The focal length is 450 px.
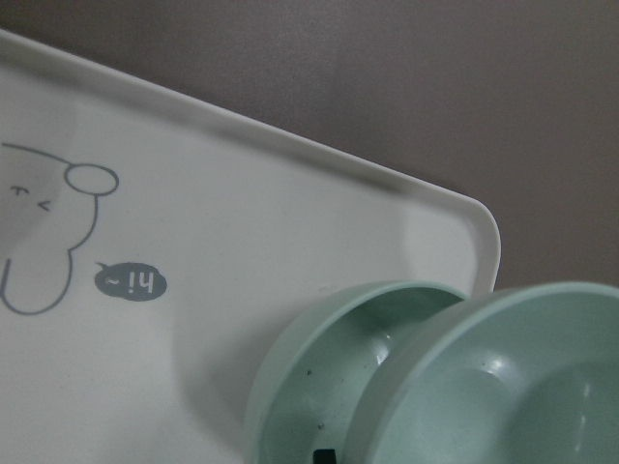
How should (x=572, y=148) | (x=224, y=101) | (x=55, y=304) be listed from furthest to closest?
(x=572, y=148) → (x=224, y=101) → (x=55, y=304)

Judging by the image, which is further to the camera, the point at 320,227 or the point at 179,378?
the point at 320,227

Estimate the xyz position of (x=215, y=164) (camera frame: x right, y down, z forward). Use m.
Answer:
(-0.042, -0.031, 0.200)

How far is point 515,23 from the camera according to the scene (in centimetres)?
27.9

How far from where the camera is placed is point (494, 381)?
0.188m

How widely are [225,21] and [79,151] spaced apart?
0.084 meters

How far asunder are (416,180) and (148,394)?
16.9 centimetres

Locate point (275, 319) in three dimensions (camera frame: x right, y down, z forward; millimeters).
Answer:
(-17, 42, 221)

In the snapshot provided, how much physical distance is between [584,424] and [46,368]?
21.8 cm

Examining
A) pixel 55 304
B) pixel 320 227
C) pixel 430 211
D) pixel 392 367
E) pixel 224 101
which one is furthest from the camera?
pixel 430 211

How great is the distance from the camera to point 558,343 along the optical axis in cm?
18.0

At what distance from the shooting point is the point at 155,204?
0.622 feet

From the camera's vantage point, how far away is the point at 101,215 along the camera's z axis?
18.0cm

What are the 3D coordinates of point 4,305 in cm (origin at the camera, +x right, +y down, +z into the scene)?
(-11.4, 2.7, 16.8)

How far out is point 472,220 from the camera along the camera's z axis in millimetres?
272

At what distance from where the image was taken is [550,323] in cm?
17.5

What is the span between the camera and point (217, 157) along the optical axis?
0.200 meters

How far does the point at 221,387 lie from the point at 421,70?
7.74 inches

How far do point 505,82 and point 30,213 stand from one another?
10.54 inches

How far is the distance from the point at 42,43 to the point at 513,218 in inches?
10.79

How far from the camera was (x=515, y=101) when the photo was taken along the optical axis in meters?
0.287

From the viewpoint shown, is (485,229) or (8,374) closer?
(8,374)

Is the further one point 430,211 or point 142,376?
point 430,211
